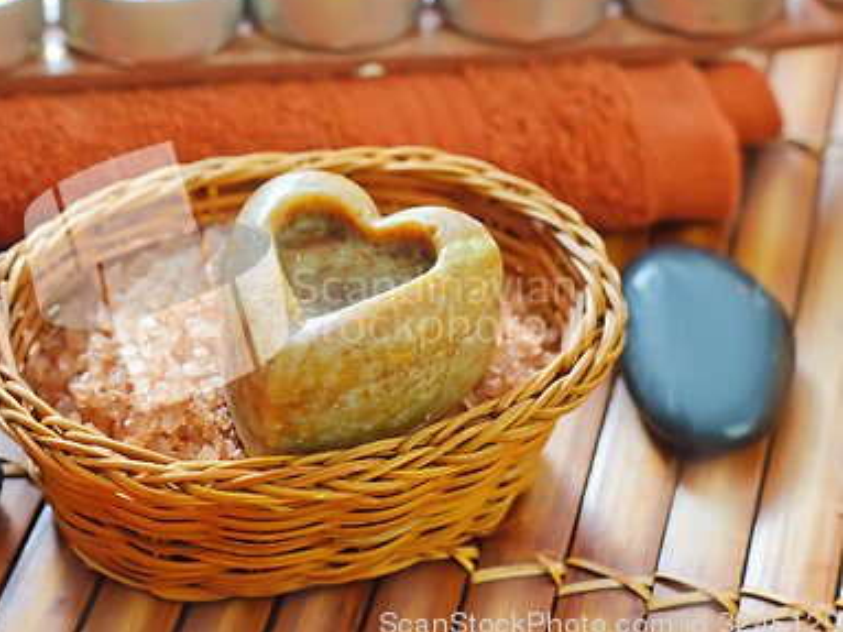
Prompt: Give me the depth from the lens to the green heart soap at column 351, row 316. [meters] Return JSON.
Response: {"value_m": 0.324}

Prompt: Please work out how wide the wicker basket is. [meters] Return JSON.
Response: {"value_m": 0.102}

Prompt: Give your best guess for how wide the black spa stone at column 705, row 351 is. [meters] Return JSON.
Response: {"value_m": 0.033}

